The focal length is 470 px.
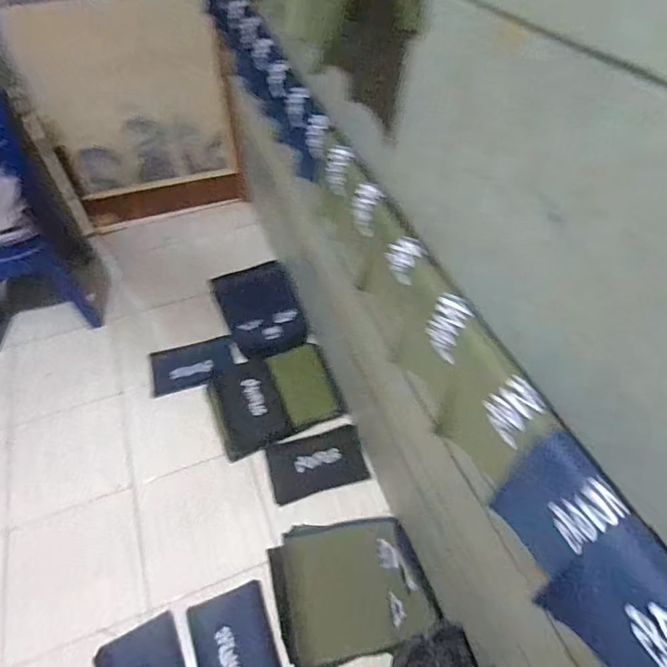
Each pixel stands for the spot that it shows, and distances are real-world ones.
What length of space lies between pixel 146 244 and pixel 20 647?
1.70 metres

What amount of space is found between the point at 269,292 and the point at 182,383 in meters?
0.62

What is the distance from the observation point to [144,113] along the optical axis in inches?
87.48

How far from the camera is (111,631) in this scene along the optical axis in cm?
137.0

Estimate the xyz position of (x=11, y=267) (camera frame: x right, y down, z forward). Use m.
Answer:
(-1.331, -0.275, 1.936)

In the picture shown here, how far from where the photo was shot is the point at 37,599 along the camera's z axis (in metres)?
1.44

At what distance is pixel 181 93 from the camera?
2196 millimetres

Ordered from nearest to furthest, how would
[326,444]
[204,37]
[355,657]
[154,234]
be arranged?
[355,657]
[326,444]
[204,37]
[154,234]

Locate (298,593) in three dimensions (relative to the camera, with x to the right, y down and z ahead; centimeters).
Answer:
(-10.6, 78.2, 141.0)

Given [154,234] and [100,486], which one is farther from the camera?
[154,234]

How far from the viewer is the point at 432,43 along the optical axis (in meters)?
0.59

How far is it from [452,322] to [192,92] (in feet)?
6.97

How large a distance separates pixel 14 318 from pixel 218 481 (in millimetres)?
1184

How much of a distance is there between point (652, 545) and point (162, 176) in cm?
253.8

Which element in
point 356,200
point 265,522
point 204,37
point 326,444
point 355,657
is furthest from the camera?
point 204,37

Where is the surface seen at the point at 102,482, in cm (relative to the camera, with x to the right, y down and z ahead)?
(-80.6, 51.9, 163.5)

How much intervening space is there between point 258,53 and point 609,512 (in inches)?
47.59

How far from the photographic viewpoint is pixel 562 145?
46.3 cm

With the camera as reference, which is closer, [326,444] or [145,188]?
[326,444]

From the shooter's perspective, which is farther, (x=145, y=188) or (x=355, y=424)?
(x=145, y=188)

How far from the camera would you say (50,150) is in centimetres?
218.2

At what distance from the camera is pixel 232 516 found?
155.9cm

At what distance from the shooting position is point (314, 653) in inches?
52.23
